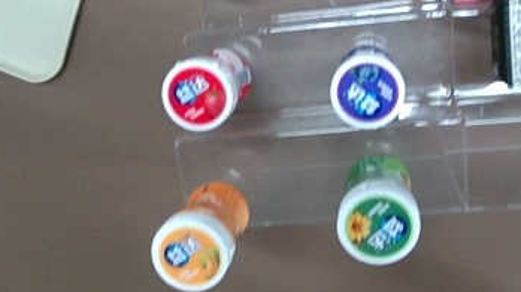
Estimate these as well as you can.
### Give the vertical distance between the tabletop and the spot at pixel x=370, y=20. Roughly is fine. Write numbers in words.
Zero centimetres

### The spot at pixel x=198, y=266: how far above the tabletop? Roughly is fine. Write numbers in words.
Twenty-three centimetres

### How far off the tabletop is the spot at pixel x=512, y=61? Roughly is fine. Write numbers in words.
Fourteen centimetres

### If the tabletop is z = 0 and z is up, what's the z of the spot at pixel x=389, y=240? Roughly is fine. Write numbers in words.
Twenty-three centimetres

